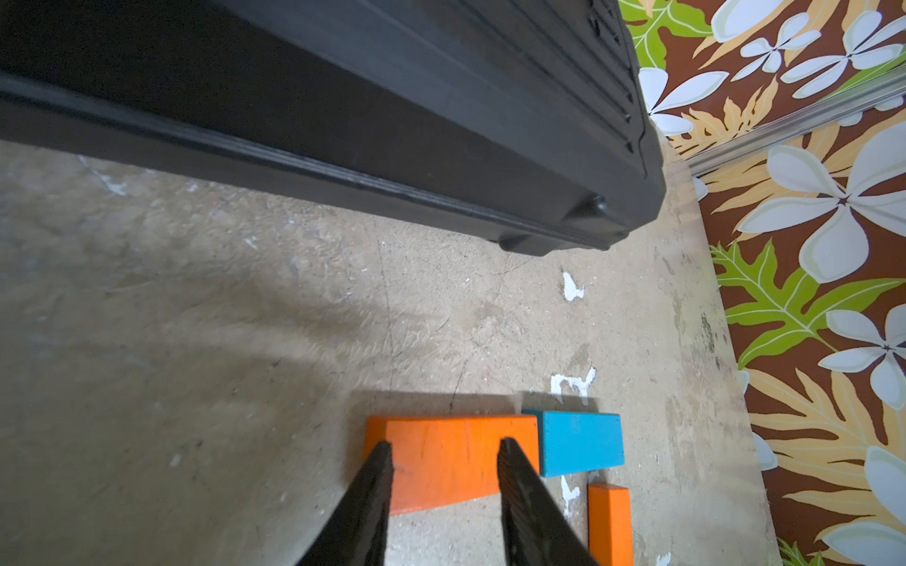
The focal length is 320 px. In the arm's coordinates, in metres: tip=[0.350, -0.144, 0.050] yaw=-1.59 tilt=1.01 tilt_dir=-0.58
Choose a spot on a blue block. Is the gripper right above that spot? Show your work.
Blue block: pixel (580, 439)
Going straight down, the gripper lands at: (405, 447)
Offset right in the picture ≈ 0.119 m
Offset up in the picture ≈ -0.007 m, ignoring height (the point only appears above the landing spot because of the viewpoint)
Picture right, in the arm's axes = (cos(yaw), sin(yaw)) = (cos(-1.59), sin(-1.59)) = (-0.019, -1.000)
Picture up, in the arm's axes = (-sin(yaw), cos(yaw)) = (1.000, -0.019)
Move = offset right · picture right + offset up · picture up = 0.119 · (-0.019, -1.000) + (-0.007) · (1.000, -0.019) = (-0.009, -0.119) m
Target = tip + move = (0.350, -0.144) + (-0.009, -0.119) = (0.341, -0.263) m
Length of the move = √((-0.009)² + (-0.119)²) = 0.119 m
Lined up (within 0.02 m)? 0.119 ≥ 0.02, so no
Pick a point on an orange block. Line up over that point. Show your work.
Orange block: pixel (445, 449)
Going straight down, the gripper lands at: (405, 447)
Offset right in the picture ≈ 0.018 m
Offset up in the picture ≈ -0.002 m
Picture right, in the arm's axes = (cos(yaw), sin(yaw)) = (cos(-1.59), sin(-1.59)) = (-0.019, -1.000)
Picture up, in the arm's axes = (-sin(yaw), cos(yaw)) = (1.000, -0.019)
Move = offset right · picture right + offset up · picture up = 0.018 · (-0.019, -1.000) + (-0.002) · (1.000, -0.019) = (-0.002, -0.018) m
Target = tip + move = (0.350, -0.144) + (-0.002, -0.018) = (0.348, -0.162) m
Length of the move = √((-0.002)² + (-0.018)²) = 0.018 m
Lined up already (within 0.02 m)? 0.018 < 0.02, so yes
